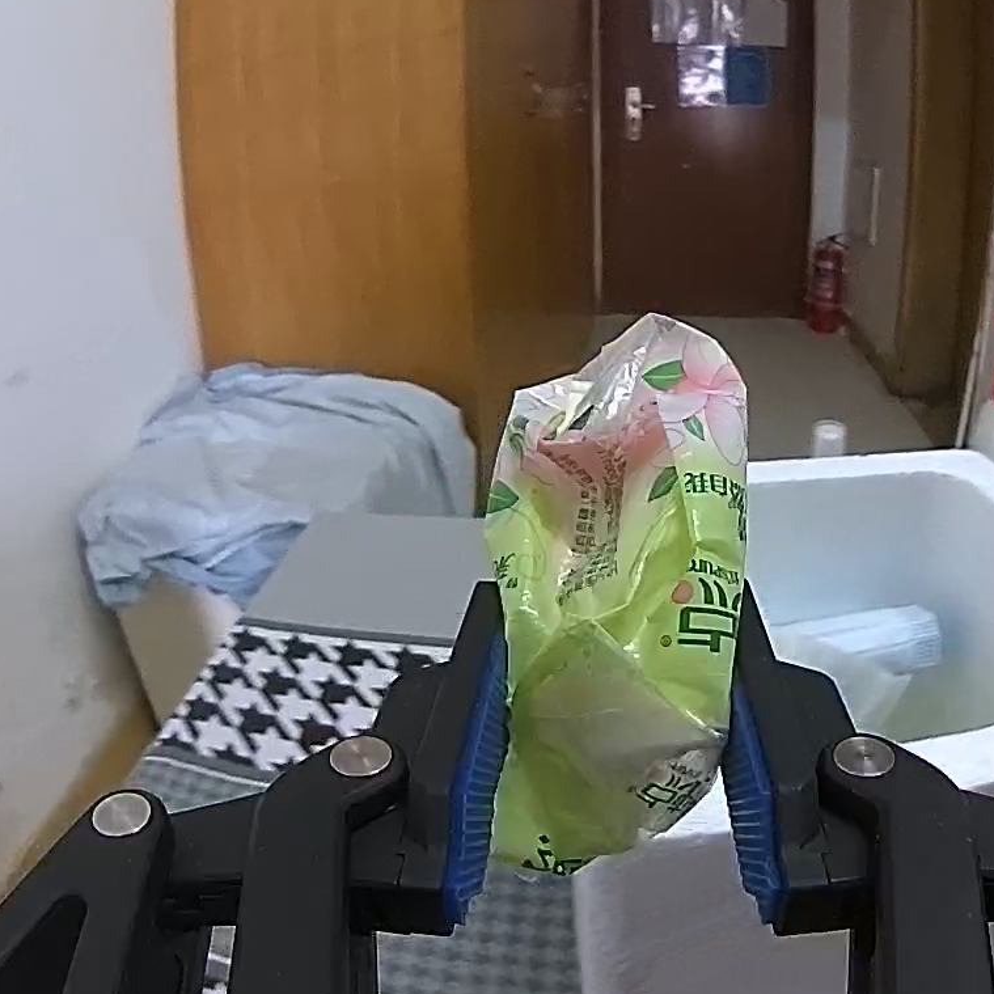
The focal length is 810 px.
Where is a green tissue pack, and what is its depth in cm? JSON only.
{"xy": [624, 609], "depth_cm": 10.1}
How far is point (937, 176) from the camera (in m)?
2.621
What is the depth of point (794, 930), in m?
0.067
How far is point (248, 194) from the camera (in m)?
1.398
